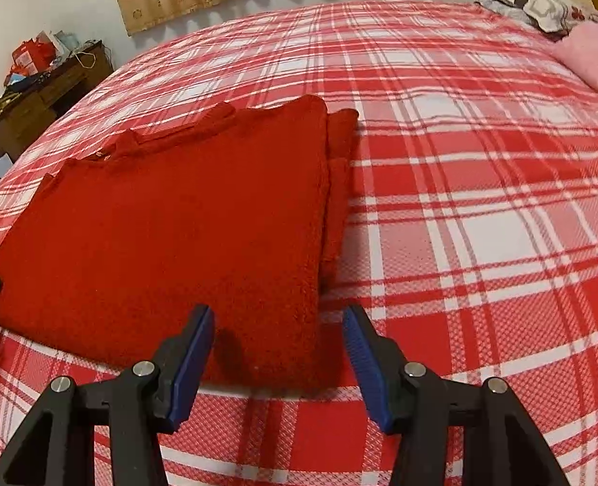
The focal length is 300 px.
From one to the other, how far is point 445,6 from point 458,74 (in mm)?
799

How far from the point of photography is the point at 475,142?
0.698 feet

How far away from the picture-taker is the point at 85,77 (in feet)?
5.072

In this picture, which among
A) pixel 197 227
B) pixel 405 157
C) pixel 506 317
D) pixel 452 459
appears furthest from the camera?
pixel 405 157

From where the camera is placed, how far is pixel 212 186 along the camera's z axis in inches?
8.71

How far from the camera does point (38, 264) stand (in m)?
0.204

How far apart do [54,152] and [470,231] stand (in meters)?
0.708

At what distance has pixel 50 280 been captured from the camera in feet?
0.616

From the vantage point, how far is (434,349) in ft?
0.406

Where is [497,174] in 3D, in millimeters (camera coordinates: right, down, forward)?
(153, -50, 186)

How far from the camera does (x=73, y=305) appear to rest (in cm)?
16.8

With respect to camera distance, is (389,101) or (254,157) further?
(389,101)

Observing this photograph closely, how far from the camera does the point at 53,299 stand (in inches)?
6.88

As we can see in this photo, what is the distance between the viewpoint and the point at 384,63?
0.346 meters

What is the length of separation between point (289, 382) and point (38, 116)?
2.152 metres

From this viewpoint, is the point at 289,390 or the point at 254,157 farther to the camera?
the point at 254,157

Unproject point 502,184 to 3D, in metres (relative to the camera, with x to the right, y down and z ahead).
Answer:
(0.152, -0.042, 0.179)

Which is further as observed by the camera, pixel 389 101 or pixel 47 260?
pixel 389 101

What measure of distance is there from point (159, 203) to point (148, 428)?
20.0cm

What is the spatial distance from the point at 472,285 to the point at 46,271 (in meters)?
0.326

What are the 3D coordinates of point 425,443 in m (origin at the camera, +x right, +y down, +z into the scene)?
(0.029, 0.045, 0.051)

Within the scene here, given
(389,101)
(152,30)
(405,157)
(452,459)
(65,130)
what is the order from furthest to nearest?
(152,30) > (65,130) > (389,101) > (405,157) > (452,459)
